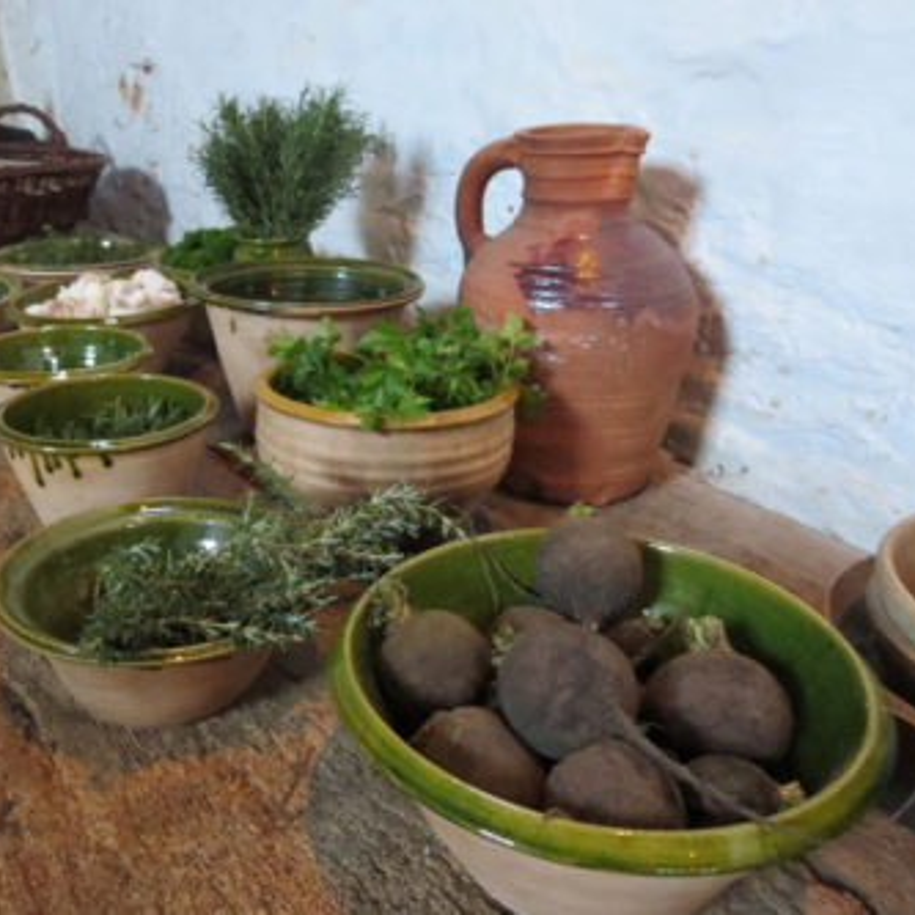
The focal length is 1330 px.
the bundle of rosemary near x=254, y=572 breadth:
14 cm
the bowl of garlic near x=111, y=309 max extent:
21 cm
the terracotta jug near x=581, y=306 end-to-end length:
34 cm
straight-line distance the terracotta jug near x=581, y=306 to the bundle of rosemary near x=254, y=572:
41 cm
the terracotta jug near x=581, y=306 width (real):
19 cm
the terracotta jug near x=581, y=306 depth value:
117 cm
